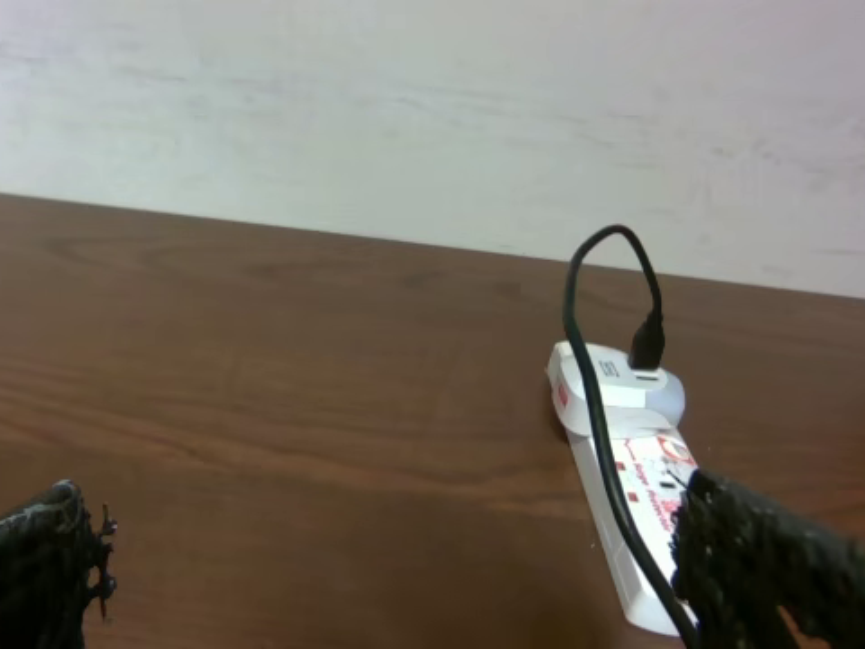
How big is the sideways gap from the hand to the white adapter at x=642, y=395, and which way?
Right: 6.0 inches

Tell me the along-axis distance from the gripper's tips to the white adapter at x=642, y=395.
8.4 inches

